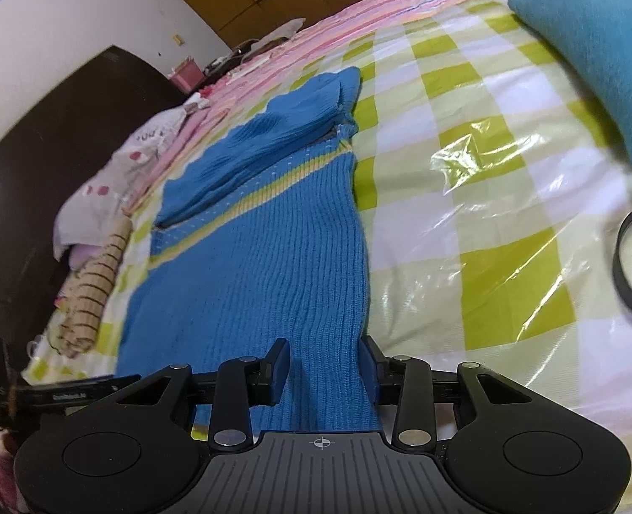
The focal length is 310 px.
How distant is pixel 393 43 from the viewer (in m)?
0.365

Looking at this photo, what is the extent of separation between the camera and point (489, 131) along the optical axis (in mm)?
188

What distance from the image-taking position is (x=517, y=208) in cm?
14.9

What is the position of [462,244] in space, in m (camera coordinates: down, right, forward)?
(-0.007, 0.080, 0.159)

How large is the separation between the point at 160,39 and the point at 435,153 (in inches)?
84.03

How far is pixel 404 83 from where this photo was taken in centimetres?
28.7

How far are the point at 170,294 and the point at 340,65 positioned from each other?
406mm

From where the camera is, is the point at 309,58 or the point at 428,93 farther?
the point at 309,58

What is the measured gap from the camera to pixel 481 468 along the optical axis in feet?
0.140

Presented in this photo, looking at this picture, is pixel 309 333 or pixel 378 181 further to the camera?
pixel 378 181

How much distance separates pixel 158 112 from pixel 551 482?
1.664m

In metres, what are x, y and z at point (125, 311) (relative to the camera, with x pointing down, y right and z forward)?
(0.078, -0.286, 0.404)

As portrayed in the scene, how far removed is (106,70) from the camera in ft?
3.533

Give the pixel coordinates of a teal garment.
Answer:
[597,62]

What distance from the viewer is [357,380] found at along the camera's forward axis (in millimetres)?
126

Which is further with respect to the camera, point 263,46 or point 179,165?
point 263,46

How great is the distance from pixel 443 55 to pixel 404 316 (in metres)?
0.303

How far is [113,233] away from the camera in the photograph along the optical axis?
0.562 m
